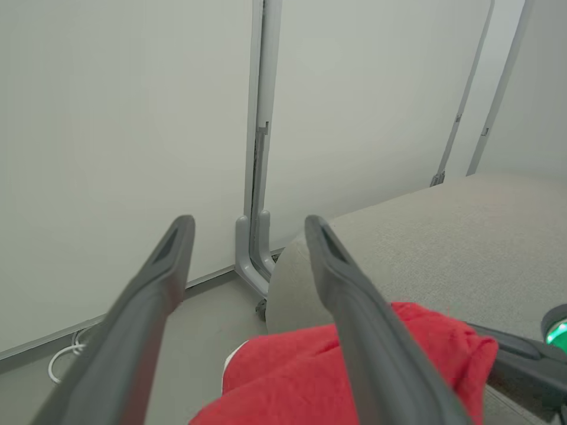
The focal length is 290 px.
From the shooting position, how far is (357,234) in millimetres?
555

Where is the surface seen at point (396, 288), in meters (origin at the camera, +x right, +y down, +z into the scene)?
(0.163, 0.110, 0.436)

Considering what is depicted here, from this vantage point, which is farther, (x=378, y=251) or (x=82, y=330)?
(x=82, y=330)

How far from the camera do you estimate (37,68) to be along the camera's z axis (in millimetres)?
406

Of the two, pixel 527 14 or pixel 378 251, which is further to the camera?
pixel 527 14

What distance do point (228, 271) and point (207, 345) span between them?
22.7cm

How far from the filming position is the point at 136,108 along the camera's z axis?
0.528m

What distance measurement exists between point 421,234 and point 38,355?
881 millimetres

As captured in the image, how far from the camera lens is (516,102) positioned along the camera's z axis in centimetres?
122.0

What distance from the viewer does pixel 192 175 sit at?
0.663 m

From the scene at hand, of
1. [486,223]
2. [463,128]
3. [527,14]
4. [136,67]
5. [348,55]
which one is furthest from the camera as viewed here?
[463,128]

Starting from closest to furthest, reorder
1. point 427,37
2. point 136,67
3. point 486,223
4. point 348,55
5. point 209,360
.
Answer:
point 136,67 → point 486,223 → point 209,360 → point 348,55 → point 427,37

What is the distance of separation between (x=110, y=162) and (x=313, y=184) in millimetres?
608

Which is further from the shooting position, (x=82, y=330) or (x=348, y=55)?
(x=348, y=55)

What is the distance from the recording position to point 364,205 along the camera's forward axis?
1.212 m

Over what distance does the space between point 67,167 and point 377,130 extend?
0.937m

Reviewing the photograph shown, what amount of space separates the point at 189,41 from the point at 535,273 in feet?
2.364

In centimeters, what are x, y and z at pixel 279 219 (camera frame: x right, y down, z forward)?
(-1.3, 2.1, 92.7)

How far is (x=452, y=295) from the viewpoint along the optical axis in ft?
1.367

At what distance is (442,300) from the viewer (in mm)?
410

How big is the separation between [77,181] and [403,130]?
43.07 inches

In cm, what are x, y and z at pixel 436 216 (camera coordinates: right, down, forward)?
(31.6, 0.8, 62.4)

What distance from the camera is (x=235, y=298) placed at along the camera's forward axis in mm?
870
